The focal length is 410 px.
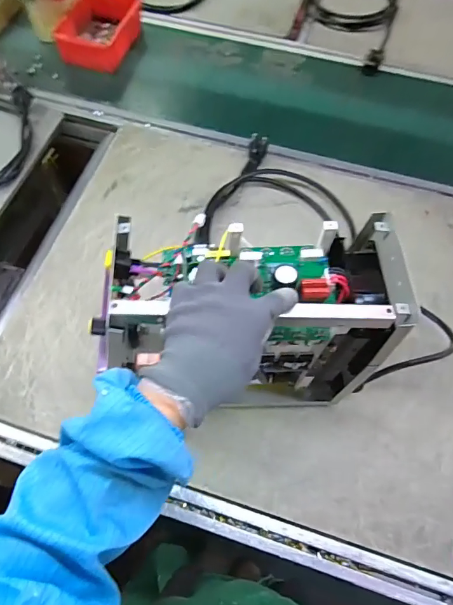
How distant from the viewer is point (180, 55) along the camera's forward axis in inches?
38.59

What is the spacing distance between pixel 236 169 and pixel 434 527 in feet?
2.126

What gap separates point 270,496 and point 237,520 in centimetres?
5.2

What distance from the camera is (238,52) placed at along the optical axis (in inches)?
38.95

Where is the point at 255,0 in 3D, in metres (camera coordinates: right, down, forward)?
(0.066, -0.719, 1.082)

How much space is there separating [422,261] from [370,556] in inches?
18.89

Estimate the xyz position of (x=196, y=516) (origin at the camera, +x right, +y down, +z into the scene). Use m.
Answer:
(-0.038, 0.275, 0.498)

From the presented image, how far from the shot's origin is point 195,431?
21.25 inches

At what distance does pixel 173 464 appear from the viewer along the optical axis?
25.6 cm

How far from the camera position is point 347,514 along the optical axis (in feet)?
1.654

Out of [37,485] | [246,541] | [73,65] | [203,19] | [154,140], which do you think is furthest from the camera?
[203,19]

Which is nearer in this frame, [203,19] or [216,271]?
[216,271]

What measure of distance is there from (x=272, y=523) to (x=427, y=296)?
0.439 metres

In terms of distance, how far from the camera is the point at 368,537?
1.616ft

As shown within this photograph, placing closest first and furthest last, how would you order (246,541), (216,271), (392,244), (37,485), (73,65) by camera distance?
(37,485) < (216,271) < (392,244) < (246,541) < (73,65)

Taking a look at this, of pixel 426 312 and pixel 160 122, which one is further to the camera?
pixel 160 122

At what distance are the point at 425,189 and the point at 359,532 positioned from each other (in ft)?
1.974

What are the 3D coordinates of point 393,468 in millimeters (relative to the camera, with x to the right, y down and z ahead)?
(221, 221, 538)

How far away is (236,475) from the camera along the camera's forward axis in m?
0.521

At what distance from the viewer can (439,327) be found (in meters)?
0.613

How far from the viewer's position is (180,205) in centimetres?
75.1

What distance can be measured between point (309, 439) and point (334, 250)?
0.851ft

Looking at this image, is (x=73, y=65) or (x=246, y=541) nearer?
(x=246, y=541)
